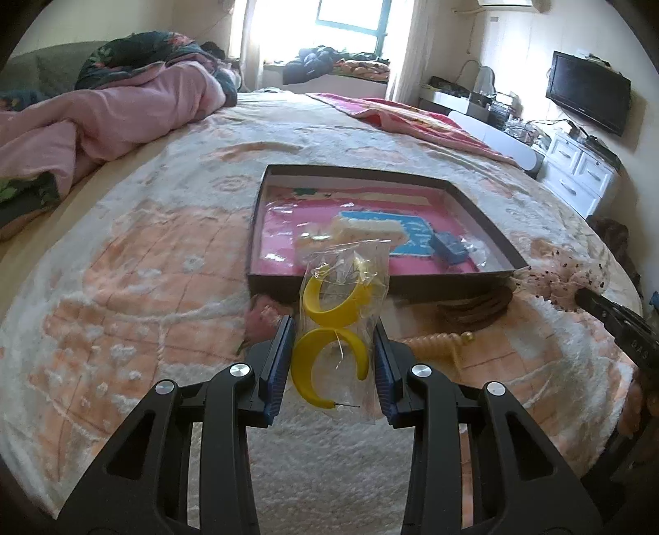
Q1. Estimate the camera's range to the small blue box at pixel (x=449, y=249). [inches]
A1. 9.9 in

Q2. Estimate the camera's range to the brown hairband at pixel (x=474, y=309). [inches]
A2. 8.4 in

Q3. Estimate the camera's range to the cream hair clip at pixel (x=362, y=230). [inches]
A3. 9.1 in

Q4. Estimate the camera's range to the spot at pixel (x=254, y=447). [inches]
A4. 4.5 in

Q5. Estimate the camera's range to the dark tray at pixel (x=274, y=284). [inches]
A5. 7.1 in

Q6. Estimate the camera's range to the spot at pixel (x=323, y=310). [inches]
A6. 4.3 in

